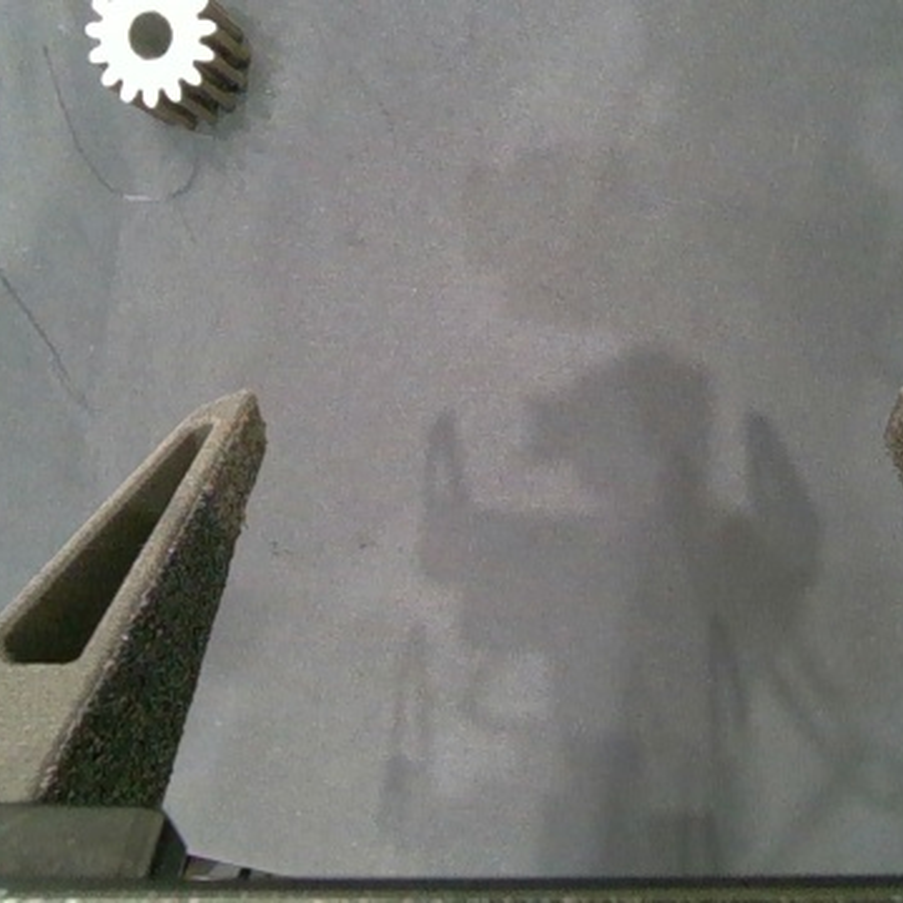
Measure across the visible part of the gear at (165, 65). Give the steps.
Actual size: about 4.4 cm
Edges: (101, 65), (247, 65)
Apparent size = 247 - 101 = 146 px
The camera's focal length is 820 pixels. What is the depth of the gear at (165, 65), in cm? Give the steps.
Depth = focal length * actual size / apparent size = 820 * 4.4 / 146 = 24.7 cm
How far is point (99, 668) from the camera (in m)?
0.077
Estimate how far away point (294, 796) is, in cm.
29.6
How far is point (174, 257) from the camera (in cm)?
28.1
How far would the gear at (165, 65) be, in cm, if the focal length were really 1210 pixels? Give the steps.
Depth = focal length * actual size / apparent size = 1210 * 4.4 / 146 = 36.5 cm
